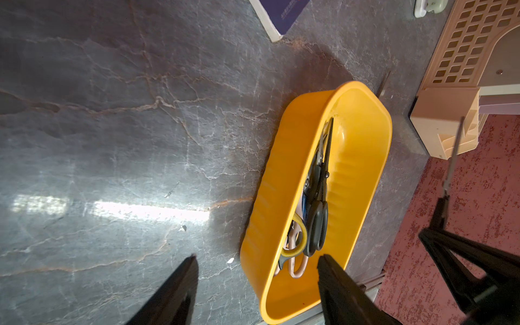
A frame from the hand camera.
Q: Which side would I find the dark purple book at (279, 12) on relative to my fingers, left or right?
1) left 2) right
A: 2) right
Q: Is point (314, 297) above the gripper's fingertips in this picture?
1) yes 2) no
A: 2) no
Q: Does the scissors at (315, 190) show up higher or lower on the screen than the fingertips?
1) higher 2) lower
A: 1) higher
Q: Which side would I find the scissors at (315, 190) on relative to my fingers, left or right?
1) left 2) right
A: 2) right
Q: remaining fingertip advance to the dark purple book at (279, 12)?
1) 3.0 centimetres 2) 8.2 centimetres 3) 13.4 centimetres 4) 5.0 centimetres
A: 3) 13.4 centimetres
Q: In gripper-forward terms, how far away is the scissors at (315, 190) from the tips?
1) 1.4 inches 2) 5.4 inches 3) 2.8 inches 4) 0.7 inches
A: 2) 5.4 inches
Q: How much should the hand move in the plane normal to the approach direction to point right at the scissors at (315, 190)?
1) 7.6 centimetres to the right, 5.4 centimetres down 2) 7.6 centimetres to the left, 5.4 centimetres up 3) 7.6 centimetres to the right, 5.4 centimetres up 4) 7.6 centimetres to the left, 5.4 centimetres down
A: 1) 7.6 centimetres to the right, 5.4 centimetres down
